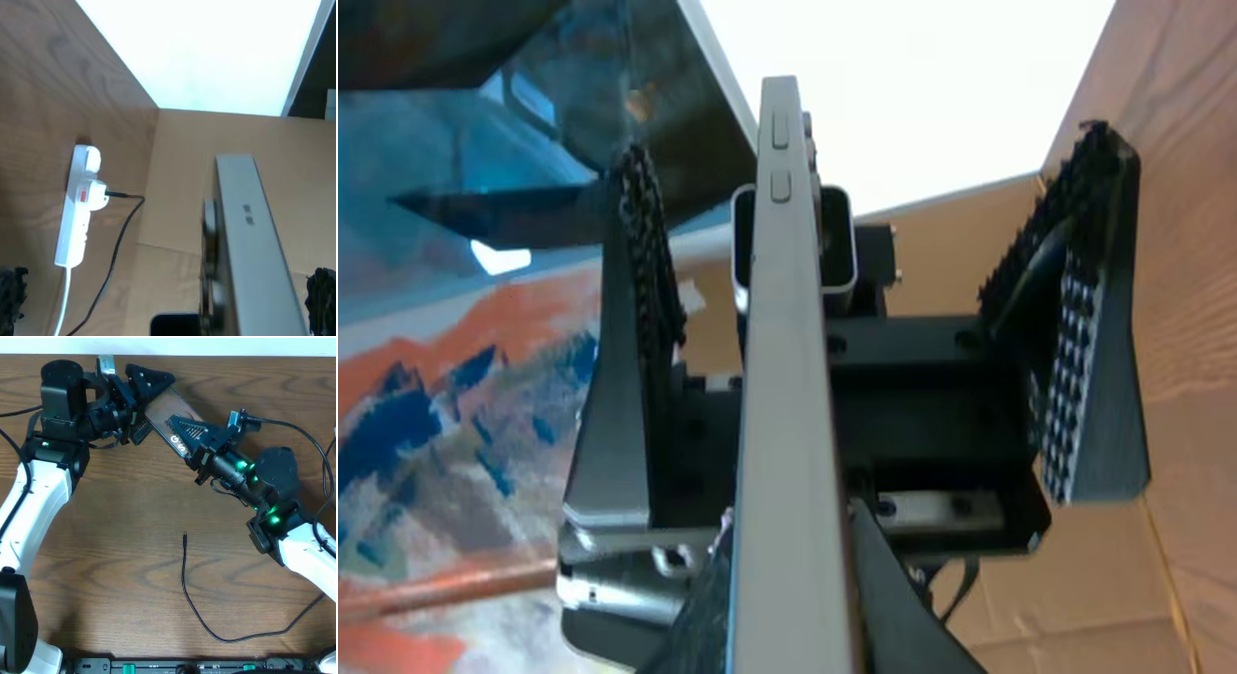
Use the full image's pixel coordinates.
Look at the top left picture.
1. What distance separates the cardboard wall @ (175, 180) from the camera? Give it in mm. No need to be exact. Digits only.
954
2. Between point (99, 125) and the cardboard wall @ (175, 180), how far is it? Give it in mm. No need to be exact. Digits only.
367
3. checking depth order, point (99, 125) or point (42, 39) nearer the camera?
point (42, 39)
4. What's the depth of point (239, 87) in this frame? Give it in mm. No need to be exact. Digits only.
765
